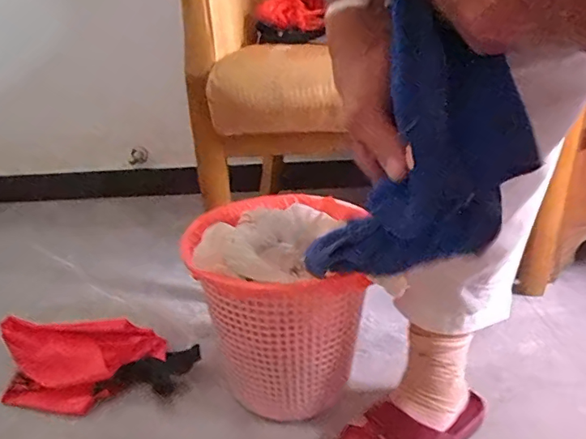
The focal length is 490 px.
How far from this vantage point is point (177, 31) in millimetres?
1421

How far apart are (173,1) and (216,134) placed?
789 mm

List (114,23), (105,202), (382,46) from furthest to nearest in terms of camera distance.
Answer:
(105,202)
(114,23)
(382,46)

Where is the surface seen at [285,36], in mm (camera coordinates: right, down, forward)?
(-14, -349, 932)

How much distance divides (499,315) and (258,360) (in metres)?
0.292

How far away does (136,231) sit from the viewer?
1.262 m

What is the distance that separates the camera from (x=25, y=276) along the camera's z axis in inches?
40.87

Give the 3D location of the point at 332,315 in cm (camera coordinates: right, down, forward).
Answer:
(4.6, 11.2, 57.2)

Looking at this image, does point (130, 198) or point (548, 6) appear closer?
point (548, 6)

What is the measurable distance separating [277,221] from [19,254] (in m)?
0.747

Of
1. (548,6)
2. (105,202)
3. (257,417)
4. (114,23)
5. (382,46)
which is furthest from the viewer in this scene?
(105,202)

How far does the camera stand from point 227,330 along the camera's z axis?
23.54 inches

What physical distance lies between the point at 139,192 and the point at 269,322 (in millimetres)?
977

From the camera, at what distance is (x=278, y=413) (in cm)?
64.3

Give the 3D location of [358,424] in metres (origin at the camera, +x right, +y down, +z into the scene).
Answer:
(0.079, 0.247, 0.594)

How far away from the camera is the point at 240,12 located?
94.6cm

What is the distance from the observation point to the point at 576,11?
26.4cm

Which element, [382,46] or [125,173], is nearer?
[382,46]

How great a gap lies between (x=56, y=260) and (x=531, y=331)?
0.978 m

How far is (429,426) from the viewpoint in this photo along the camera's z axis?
577mm

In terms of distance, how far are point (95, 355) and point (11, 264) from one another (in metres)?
0.484

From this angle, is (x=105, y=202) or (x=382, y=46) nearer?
(x=382, y=46)

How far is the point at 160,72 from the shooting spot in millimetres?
1415
